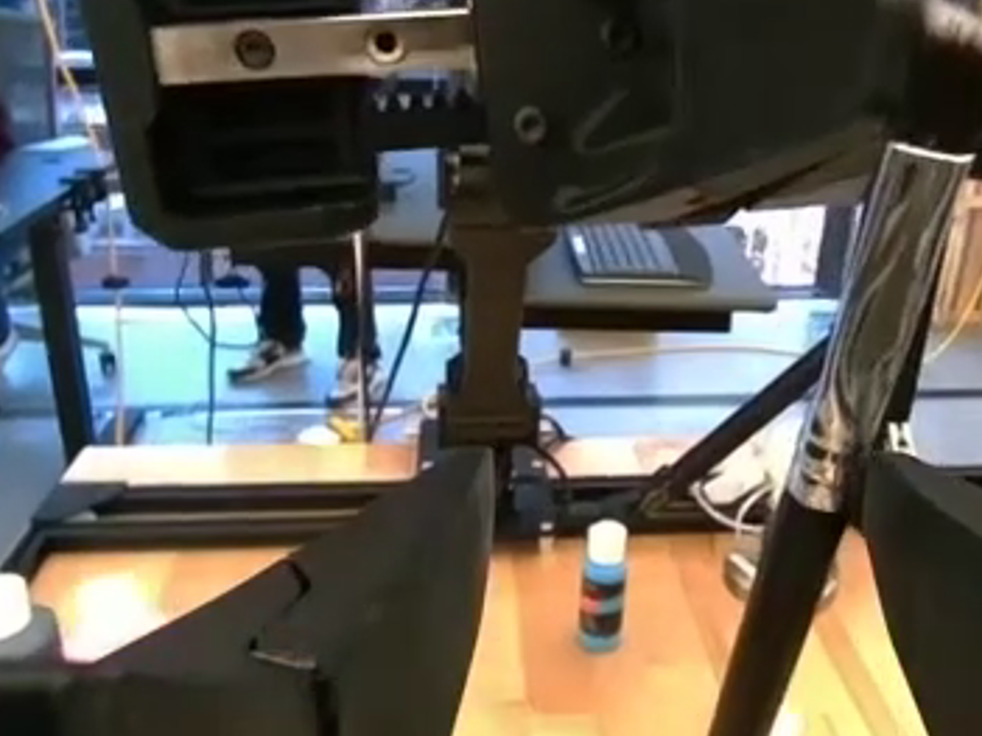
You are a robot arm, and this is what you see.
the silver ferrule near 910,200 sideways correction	right 1 in
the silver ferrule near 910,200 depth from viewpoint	4 in
